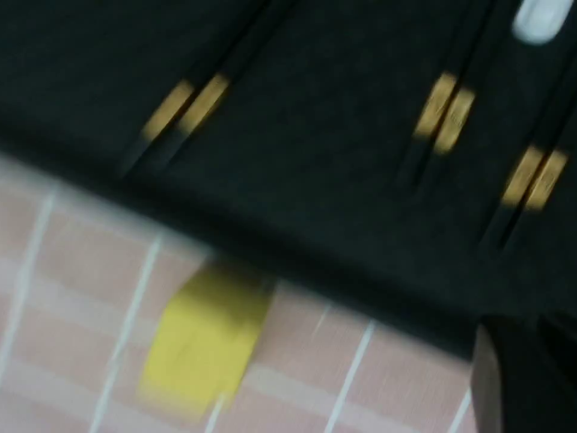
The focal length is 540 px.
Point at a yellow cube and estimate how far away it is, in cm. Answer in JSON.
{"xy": [206, 337], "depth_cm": 19.6}
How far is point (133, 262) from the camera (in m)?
0.225
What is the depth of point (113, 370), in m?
0.235
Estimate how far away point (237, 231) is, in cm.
21.9
